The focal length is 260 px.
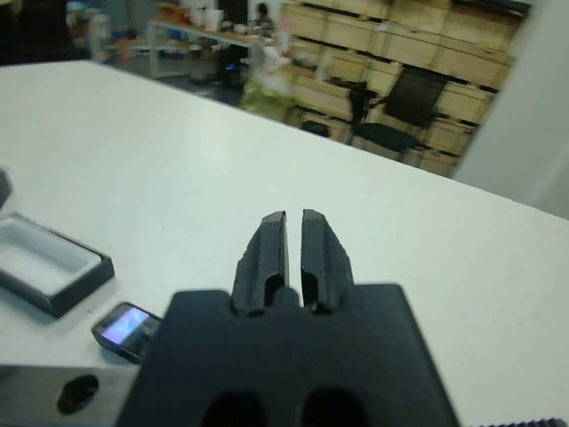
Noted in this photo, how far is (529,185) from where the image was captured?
80.21 inches

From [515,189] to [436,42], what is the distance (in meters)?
1.343

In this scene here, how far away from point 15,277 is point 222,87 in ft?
13.074

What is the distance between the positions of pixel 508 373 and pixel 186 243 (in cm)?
31.0

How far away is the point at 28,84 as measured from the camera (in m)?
0.529

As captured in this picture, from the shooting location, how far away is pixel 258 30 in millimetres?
3350

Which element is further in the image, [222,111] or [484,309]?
[222,111]

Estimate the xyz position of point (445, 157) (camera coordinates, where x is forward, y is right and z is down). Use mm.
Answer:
(2426, 1399, -649)

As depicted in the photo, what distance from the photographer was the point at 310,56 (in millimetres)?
2739

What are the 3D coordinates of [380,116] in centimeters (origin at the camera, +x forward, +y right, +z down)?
(232.3, 76.6, -98.1)

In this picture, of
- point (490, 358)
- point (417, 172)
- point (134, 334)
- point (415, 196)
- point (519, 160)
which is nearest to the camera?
point (134, 334)

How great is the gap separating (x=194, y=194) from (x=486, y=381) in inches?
13.71

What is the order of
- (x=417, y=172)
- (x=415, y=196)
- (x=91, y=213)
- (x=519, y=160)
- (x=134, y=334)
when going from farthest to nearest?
(x=519, y=160) > (x=417, y=172) > (x=415, y=196) > (x=91, y=213) > (x=134, y=334)

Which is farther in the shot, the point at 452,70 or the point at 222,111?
the point at 452,70

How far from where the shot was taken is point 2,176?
250 millimetres

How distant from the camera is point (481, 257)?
347 mm

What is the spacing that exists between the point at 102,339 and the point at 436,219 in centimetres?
42.6

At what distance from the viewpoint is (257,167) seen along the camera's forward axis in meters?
0.427

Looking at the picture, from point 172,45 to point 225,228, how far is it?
4924mm

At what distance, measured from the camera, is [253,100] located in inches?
90.88

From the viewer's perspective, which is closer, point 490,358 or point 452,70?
point 490,358

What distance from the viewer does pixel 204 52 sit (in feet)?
12.420

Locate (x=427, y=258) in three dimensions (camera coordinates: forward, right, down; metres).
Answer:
(0.322, 0.163, 0.037)
